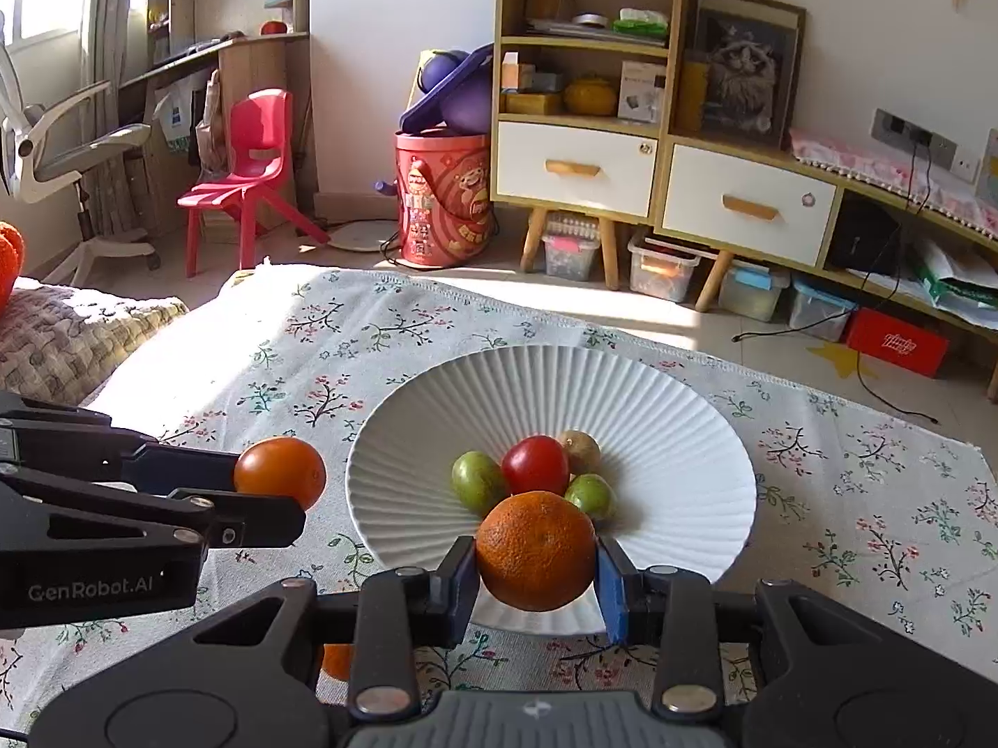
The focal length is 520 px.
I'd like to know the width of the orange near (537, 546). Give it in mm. 30
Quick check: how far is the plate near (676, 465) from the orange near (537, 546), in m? 0.182
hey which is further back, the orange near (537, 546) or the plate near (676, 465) plate
